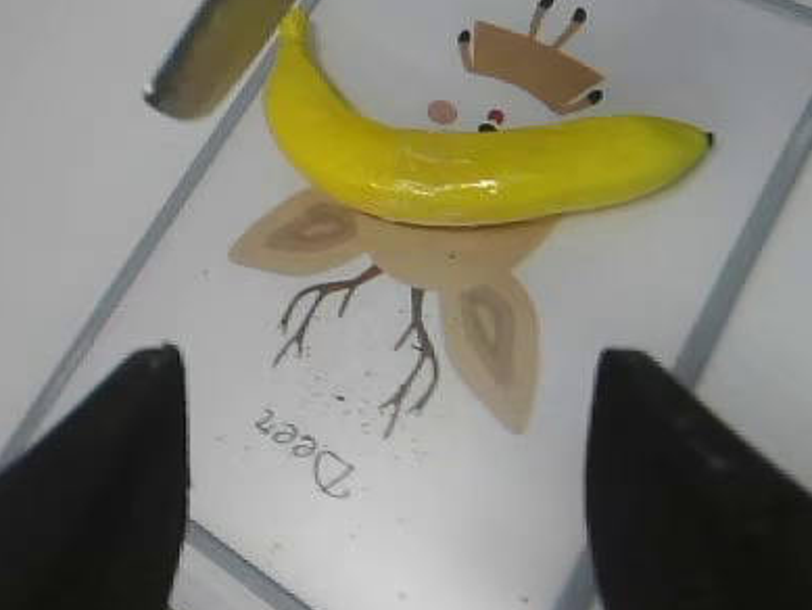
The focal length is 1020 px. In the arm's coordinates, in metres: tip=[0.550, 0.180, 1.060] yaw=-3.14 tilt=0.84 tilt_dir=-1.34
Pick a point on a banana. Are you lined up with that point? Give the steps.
Banana: at (399, 174)
Spot straight below the gripper: (569, 586)
Error right in the image ≈ -0.051 m
Error up in the image ≈ 0.144 m
Image right, in the arm's axes = (cos(yaw), sin(yaw)) = (cos(-3.14), sin(-3.14)) = (-1.000, -0.002)
Image up, in the arm's axes = (-sin(yaw), cos(yaw)) = (0.002, -1.000)
Move = error right × image right + error up × image up = -0.051 × (-1.000, -0.002) + 0.144 × (0.002, -1.000) = (0.051, -0.144) m
New position = tip + move = (0.550, 0.180) + (0.051, -0.144) = (0.601, 0.036) m
Length of the move = √(0.051² + (-0.144)²) = 0.153 m
Lined up (within 0.02 m)? 0.153 ≥ 0.02, so no
